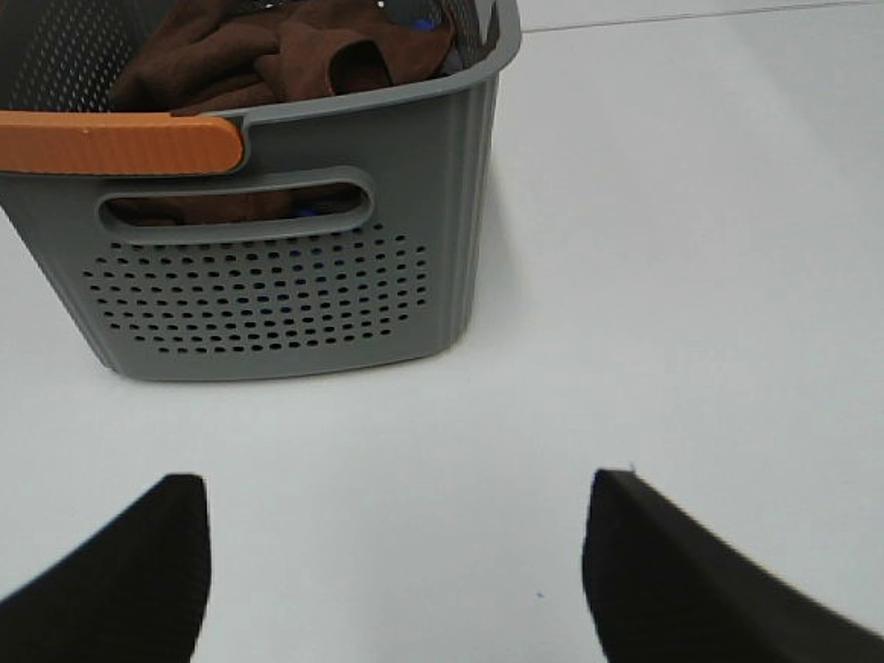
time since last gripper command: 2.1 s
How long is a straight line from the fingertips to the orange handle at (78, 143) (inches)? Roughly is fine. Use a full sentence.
Measured at the fingertips, my distance to the orange handle at (78, 143) is 10 inches.

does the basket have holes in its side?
yes, rows of small holes

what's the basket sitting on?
a plain white surface

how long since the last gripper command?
2.1 s

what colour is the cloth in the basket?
dark brown

